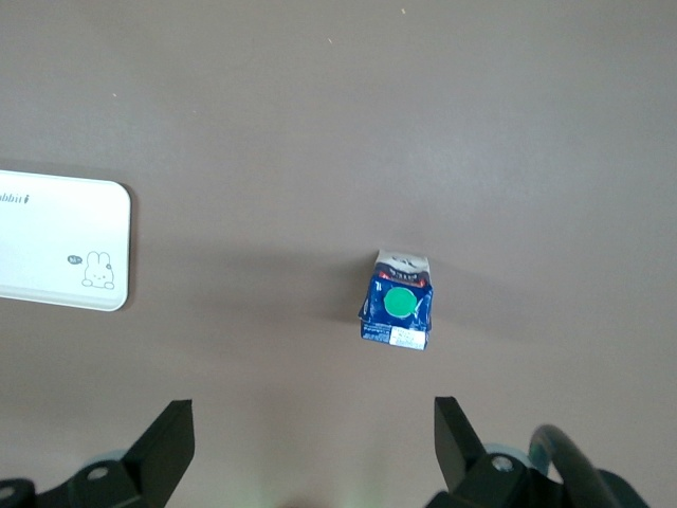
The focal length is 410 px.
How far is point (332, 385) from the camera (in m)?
0.677
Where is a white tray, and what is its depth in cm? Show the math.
Location: (65, 227)
Edge pixels: (59, 303), (67, 178)
Size in the image = √((67 - 59)² + (303 - 178)²) = 125 px
Real size ≈ 21.8 cm
Depth = focal length · real size / size in the image = 410 · 21.8 / 125 = 71.5 cm
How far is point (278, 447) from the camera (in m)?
0.701
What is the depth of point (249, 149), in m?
0.645
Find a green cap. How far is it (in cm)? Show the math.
Location: (400, 302)
Edge pixels: (389, 291), (411, 313)
Size in the image = √((411 - 389)² + (313 - 291)²) = 31 px
Real size ≈ 3.4 cm
Depth = focal length · real size / size in the image = 410 · 3.4 / 31 = 45.0 cm
